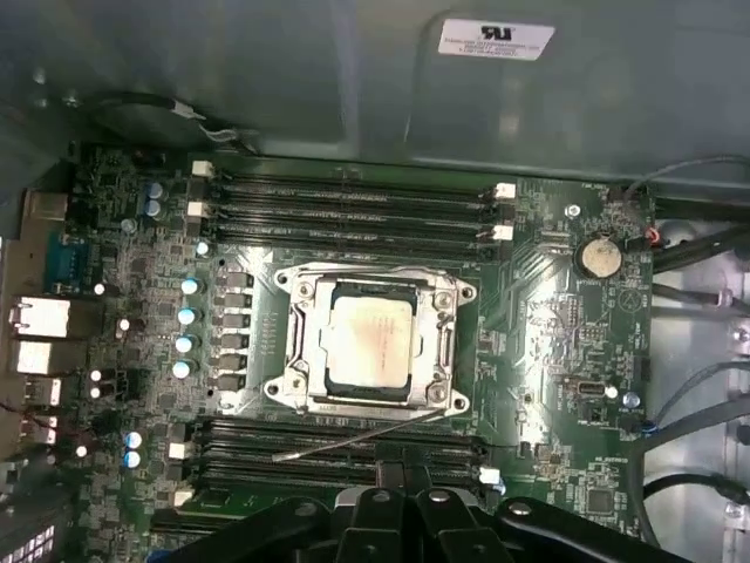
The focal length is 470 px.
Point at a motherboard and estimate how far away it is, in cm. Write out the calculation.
Location: (264, 310)
Edge pixels: (18, 352), (648, 368)
Size in pixels = √((648 − 18)² + (368 − 352)²) = 630 px
True size ≈ 30.4 cm
Distance = focal length × true size / size in pixels = 470 × 30.4 / 630 = 22.7 cm
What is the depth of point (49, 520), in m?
0.22
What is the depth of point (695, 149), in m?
0.20
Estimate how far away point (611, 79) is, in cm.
15.3
